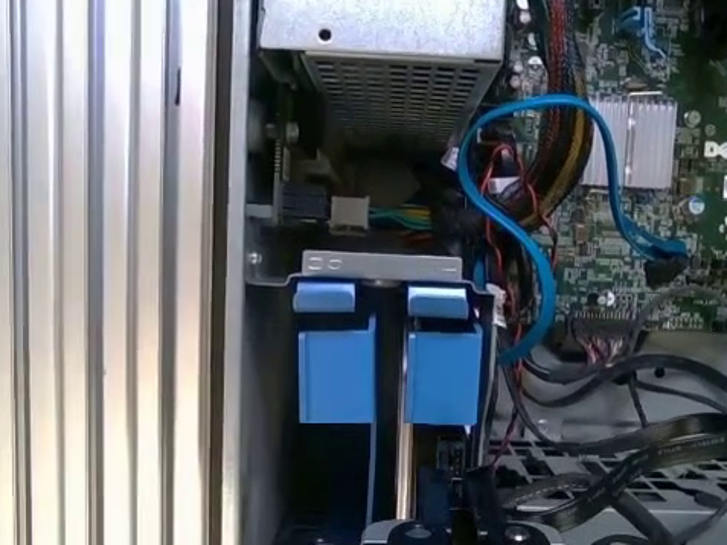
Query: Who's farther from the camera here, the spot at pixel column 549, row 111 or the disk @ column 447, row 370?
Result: the spot at pixel column 549, row 111
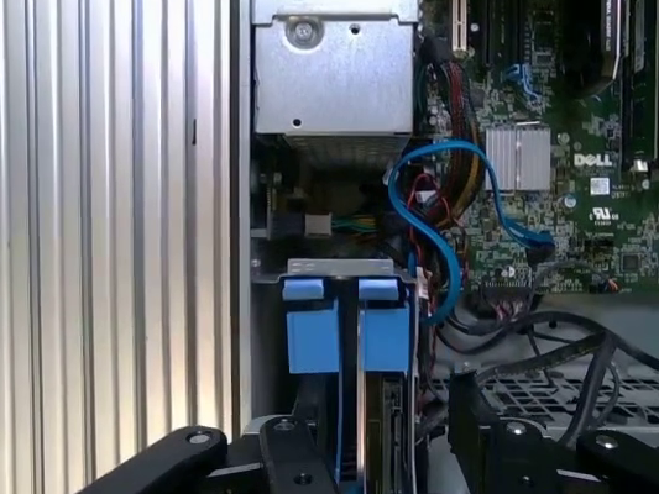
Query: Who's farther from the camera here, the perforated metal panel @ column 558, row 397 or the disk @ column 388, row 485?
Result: the perforated metal panel
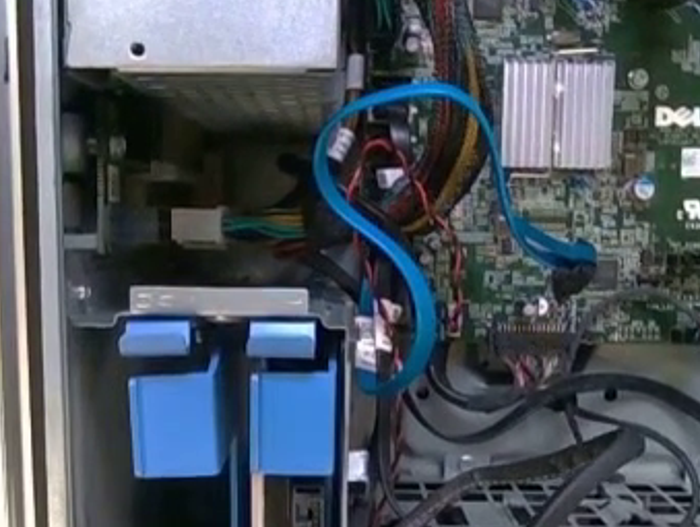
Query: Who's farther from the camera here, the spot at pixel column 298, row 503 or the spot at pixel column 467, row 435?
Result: the spot at pixel column 467, row 435
